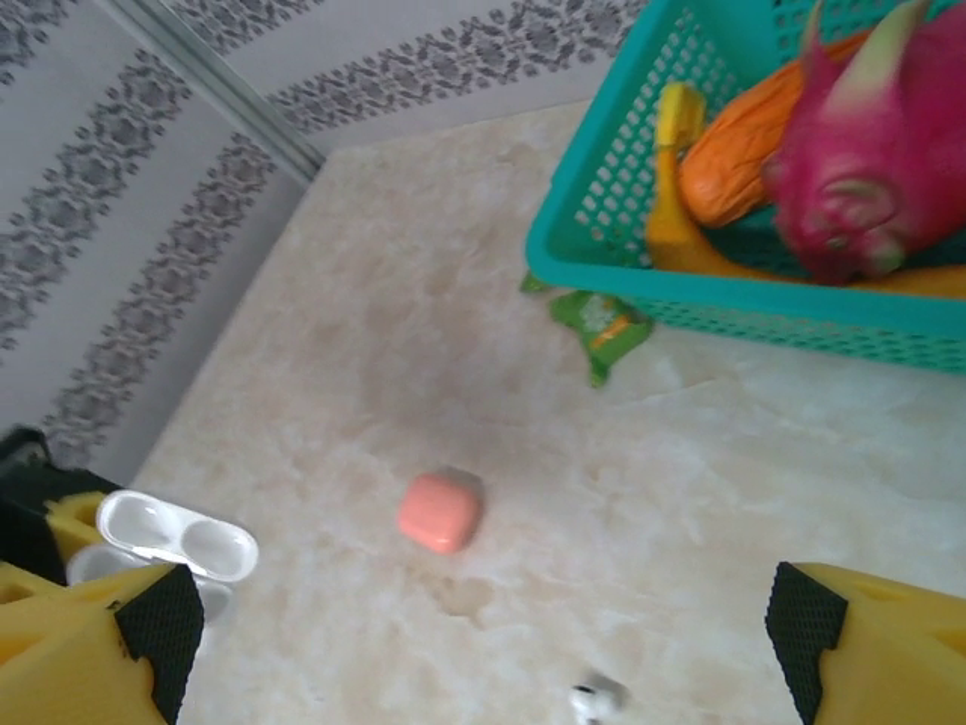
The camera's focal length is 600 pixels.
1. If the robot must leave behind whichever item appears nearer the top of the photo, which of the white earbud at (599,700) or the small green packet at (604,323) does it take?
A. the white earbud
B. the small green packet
A. the white earbud
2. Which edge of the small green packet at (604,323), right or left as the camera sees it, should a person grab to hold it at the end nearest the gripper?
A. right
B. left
B. left
